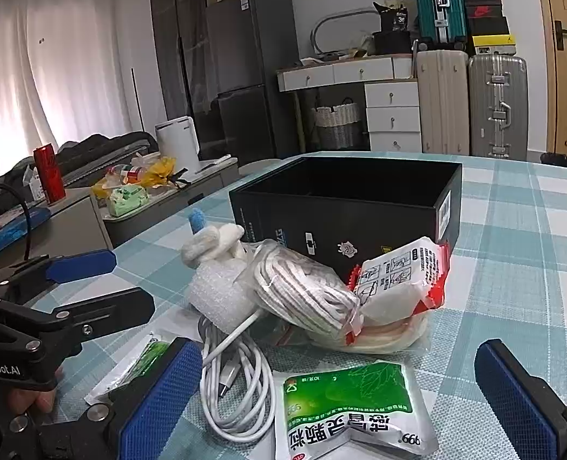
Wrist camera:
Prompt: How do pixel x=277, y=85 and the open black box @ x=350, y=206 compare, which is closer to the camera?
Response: open black box @ x=350, y=206

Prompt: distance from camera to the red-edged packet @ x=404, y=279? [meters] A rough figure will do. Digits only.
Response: 0.16

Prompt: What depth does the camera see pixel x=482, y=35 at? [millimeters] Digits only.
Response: 1424

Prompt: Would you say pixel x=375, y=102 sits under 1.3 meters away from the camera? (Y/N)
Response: N

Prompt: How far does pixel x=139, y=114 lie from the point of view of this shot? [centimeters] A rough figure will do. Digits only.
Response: 327

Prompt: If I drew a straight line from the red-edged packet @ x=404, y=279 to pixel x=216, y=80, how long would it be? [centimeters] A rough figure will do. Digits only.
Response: 277

